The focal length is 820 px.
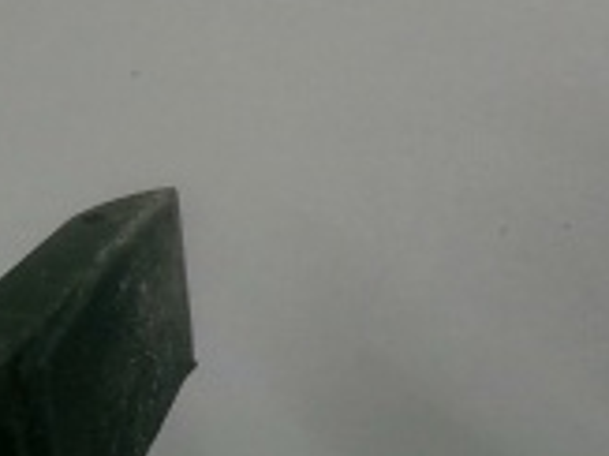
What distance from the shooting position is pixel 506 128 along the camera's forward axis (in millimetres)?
148

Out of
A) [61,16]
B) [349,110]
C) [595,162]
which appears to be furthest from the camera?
[61,16]

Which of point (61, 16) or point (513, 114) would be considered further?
point (61, 16)

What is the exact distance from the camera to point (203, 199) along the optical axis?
157 mm

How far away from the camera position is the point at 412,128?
0.505 feet

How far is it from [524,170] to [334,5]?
0.063 m

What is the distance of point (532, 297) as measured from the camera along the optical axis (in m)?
0.128

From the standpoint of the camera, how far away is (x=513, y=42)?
160 mm

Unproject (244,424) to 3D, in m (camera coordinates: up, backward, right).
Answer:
(-0.030, -0.129, -0.008)

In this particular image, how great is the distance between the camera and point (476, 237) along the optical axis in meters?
0.137

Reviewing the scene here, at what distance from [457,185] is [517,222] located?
14 millimetres

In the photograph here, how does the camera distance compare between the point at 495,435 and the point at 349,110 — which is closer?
the point at 495,435

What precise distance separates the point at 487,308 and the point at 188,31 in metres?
0.097

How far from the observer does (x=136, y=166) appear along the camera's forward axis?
0.544ft

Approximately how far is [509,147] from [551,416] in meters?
0.052

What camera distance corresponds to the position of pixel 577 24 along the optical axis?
0.159 metres

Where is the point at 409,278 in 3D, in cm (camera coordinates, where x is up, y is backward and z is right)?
(-0.8, -13.6, 1.8)

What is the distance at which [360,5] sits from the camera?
17.8cm

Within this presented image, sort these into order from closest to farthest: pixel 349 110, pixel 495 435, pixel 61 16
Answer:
1. pixel 495 435
2. pixel 349 110
3. pixel 61 16

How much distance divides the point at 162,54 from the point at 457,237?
0.083 metres

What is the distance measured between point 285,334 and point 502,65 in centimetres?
6.9

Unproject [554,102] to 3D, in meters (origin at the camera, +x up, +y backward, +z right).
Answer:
(0.024, -0.149, 0.048)
